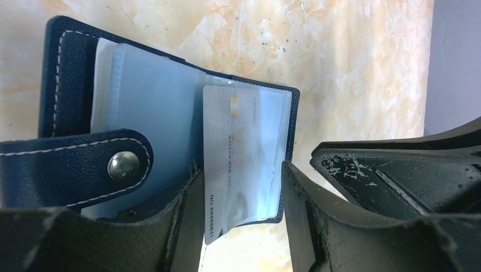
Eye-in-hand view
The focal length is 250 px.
> what side of the wallet at (62,74) is the gripper on, horizontally speaking, in this image?
right
> If the robot picked up the pale card at (238,130), which way would it have to carry it in the image to reach the wallet at (62,74), down or up?
up
> Would a person carrying the pale card at (238,130) over to the wallet at (62,74) have to move it toward the right or the left side of the photo?
left
> camera-relative depth of the wallet at (62,74) versus the pale card at (238,130): closer or farther?
closer
